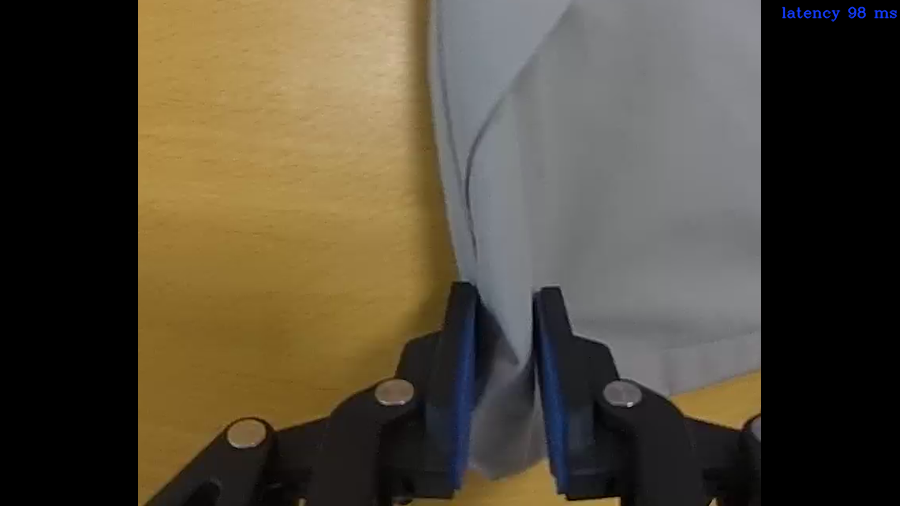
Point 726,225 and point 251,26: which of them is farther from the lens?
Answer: Point 726,225, I'd say.
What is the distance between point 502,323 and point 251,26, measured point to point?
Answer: Straight line: 0.097 m.
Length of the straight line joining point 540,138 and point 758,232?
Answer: I get 0.093 m.
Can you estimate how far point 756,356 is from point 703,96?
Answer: 0.103 m
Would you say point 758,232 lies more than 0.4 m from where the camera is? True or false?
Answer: False.
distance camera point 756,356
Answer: It's roughly 0.158 m from the lens.
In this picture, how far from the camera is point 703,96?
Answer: I'd say 0.132 m.
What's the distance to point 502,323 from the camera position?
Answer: 0.114 m, roughly.
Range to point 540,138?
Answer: Around 0.124 m.
